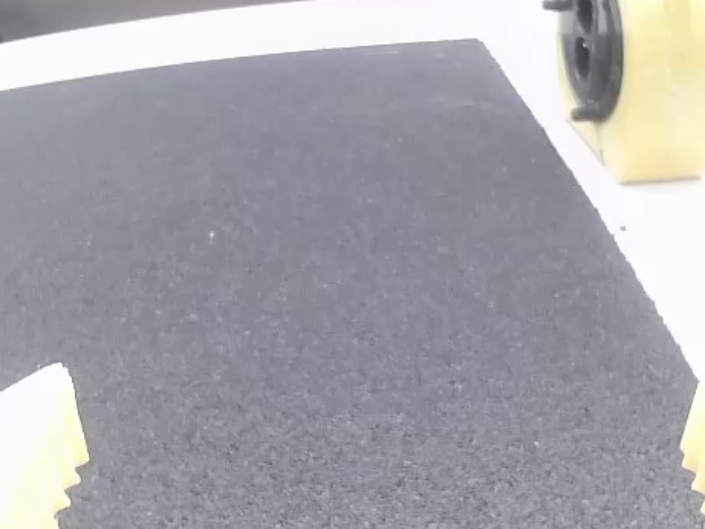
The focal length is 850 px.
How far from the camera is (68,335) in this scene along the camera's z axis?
0.451 meters

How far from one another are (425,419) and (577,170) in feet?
1.007

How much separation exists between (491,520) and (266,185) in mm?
330

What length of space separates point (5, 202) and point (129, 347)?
0.774ft

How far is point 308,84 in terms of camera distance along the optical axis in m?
0.760

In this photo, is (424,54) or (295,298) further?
(424,54)

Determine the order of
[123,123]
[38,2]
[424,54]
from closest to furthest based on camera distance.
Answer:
1. [123,123]
2. [424,54]
3. [38,2]

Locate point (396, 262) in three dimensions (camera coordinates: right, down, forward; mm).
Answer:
(26, -1, 500)

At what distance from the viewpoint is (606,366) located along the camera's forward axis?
1.332ft

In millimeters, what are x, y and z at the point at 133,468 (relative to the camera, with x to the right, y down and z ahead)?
(-99, 93, 362)

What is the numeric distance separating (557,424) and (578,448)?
0.061 ft

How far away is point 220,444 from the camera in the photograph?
0.375 meters

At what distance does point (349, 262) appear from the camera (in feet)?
1.650

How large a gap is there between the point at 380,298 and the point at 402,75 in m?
0.362

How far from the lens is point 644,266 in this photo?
0.502 metres

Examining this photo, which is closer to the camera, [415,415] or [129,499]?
[129,499]

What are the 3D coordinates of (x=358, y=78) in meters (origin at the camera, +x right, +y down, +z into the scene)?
(0.005, -0.171, 0.768)

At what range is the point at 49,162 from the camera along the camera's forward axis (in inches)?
25.74

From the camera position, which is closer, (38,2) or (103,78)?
(103,78)

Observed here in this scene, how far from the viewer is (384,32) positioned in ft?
3.010

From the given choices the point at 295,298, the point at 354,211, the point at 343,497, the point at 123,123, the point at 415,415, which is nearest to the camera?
the point at 343,497

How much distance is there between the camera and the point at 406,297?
1.534 ft

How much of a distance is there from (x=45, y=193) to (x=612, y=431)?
448 millimetres
